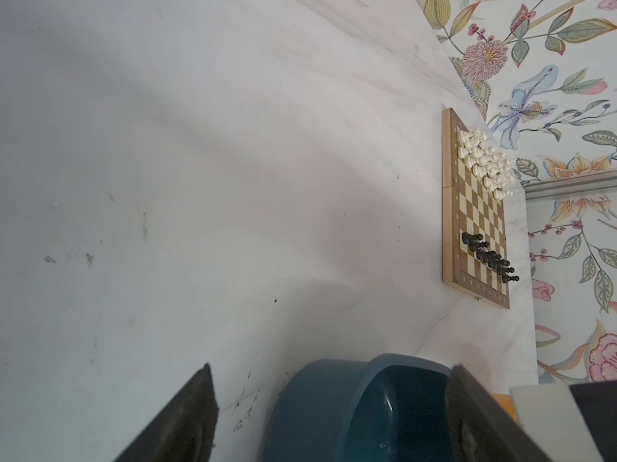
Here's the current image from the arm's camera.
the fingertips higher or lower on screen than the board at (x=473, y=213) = lower
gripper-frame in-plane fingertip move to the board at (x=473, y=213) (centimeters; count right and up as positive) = (21.4, -14.1)
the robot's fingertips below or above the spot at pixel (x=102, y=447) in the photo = above
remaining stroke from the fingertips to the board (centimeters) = 36.1
